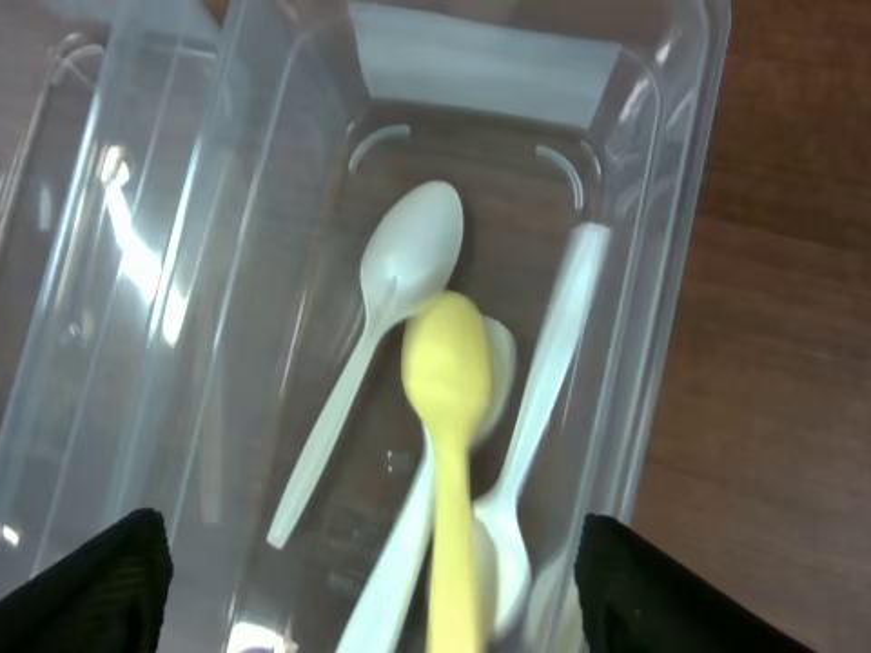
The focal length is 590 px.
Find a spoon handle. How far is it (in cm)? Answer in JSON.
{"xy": [331, 419], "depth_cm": 25.0}
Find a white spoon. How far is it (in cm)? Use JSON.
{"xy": [411, 251], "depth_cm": 23.8}
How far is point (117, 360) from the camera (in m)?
0.274
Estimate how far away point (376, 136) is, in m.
0.259
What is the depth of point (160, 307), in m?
0.273
